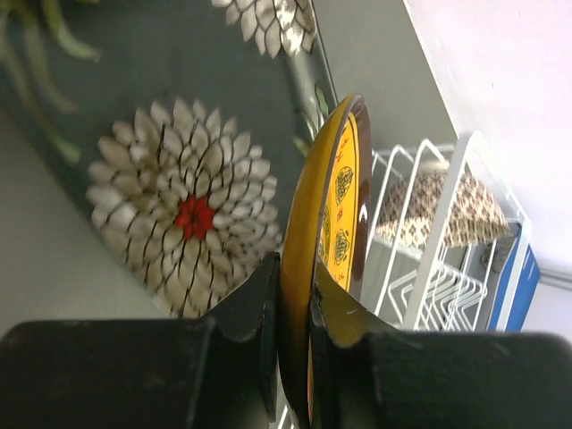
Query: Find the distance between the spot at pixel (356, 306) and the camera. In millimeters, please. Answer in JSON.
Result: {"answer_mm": 88}
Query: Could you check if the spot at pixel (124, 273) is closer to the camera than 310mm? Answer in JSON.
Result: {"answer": true}
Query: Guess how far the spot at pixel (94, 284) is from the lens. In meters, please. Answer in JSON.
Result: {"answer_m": 0.194}
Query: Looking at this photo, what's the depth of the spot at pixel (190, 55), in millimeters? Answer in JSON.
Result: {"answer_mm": 203}
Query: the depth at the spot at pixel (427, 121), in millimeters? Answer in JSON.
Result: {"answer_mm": 440}
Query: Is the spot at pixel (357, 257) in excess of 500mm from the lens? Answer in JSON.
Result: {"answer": false}
